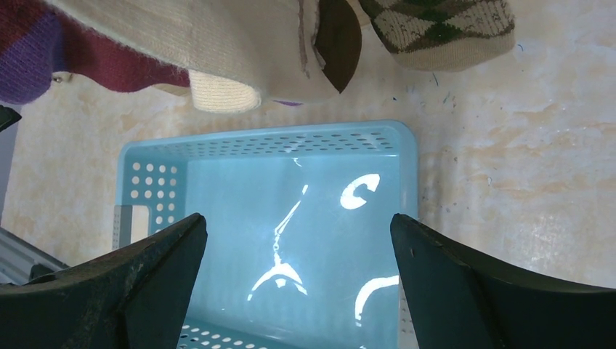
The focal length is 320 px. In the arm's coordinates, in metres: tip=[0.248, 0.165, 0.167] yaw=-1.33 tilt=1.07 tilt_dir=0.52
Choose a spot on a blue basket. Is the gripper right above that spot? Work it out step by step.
Blue basket: pixel (298, 190)
Going straight down, the gripper lands at: (377, 220)
Error right in the picture ~ -0.080 m
Error up in the picture ~ 0.030 m
Picture right, in the arm's axes = (cos(yaw), sin(yaw)) = (cos(-1.33), sin(-1.33)) = (0.238, -0.971)
Picture up, in the arm's axes = (-sin(yaw), cos(yaw)) = (0.971, 0.238)
Move = error right * picture right + error up * picture up = -0.080 * (0.238, -0.971) + 0.030 * (0.971, 0.238) = (0.010, 0.085) m
Target = tip + move = (0.248, 0.165) + (0.010, 0.085) = (0.258, 0.250) m
Length of the move = sqrt(0.010**2 + 0.085**2) = 0.086 m
Lined up (within 0.02 m)? 0.086 >= 0.02, so no
